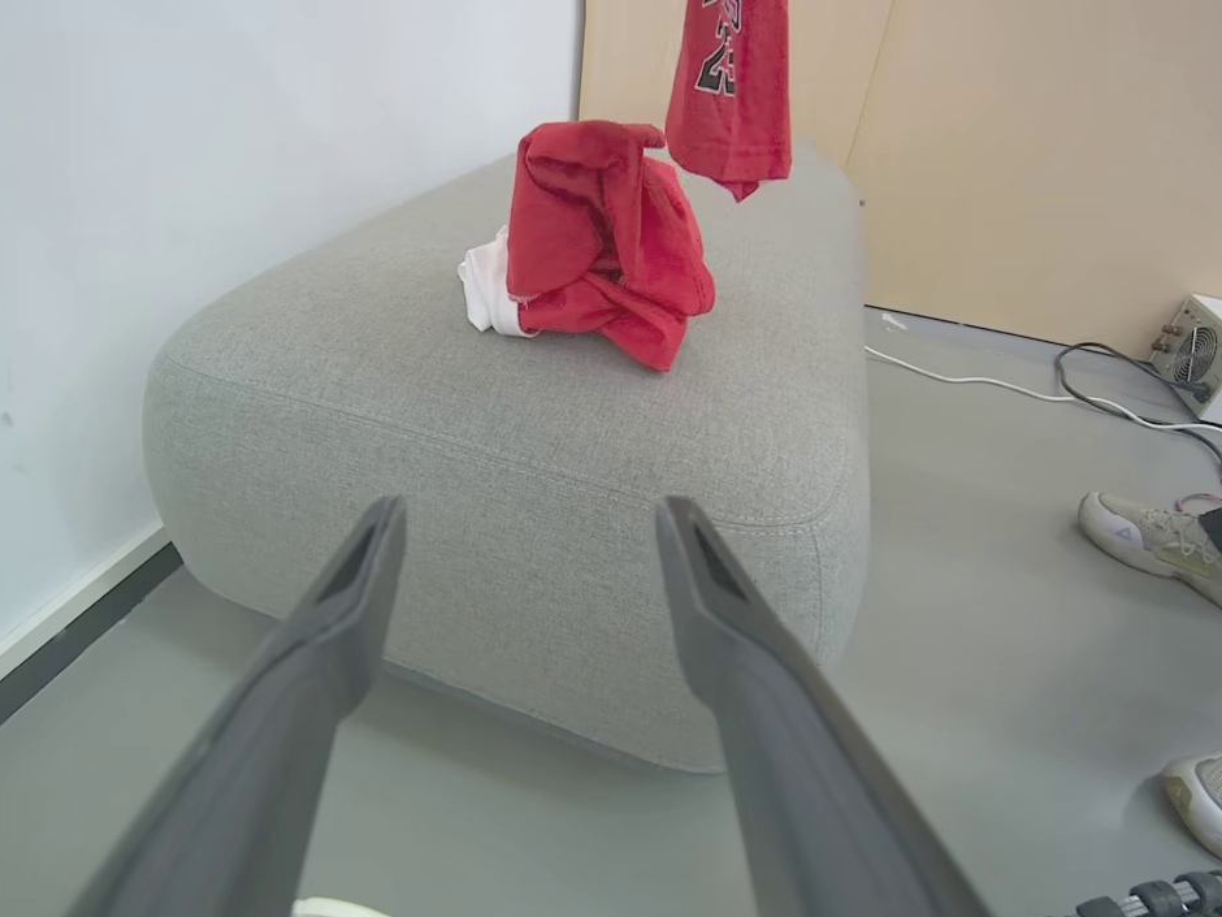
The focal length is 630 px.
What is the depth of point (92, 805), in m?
0.504
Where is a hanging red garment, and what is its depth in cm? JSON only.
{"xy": [729, 90], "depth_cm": 27.0}
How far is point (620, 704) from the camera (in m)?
0.437
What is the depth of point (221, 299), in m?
0.500
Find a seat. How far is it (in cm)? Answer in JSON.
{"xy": [537, 455], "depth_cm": 39.4}
